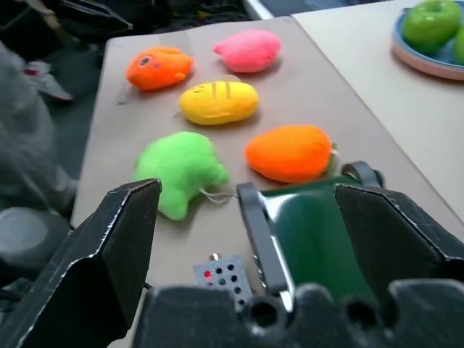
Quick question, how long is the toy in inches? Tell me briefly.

Roughly 4.2 in at its longest.

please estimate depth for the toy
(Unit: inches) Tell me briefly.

16.8 in, roughly.

